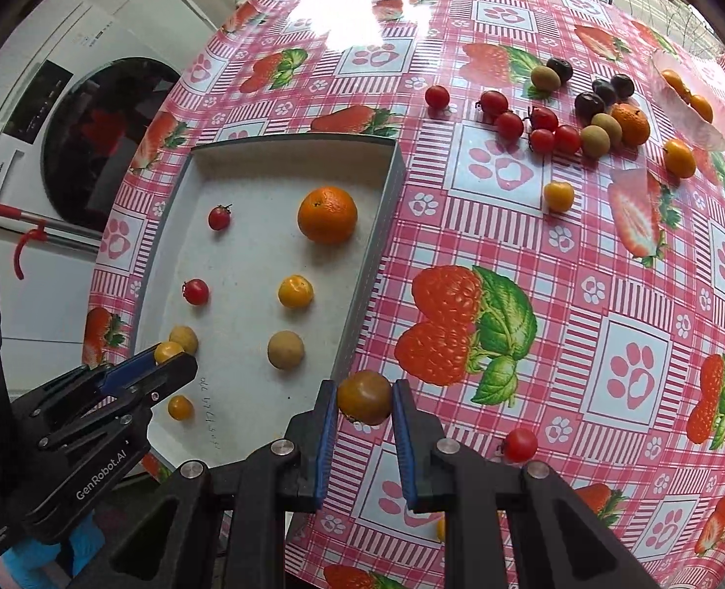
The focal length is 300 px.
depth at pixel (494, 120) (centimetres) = 19.2
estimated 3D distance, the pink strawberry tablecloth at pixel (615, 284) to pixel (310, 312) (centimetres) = 21.5
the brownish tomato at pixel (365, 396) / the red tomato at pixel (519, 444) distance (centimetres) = 10.9
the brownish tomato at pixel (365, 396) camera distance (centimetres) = 10.5
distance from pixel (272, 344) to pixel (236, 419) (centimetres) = 8.3
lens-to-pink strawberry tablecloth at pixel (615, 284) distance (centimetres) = 15.1
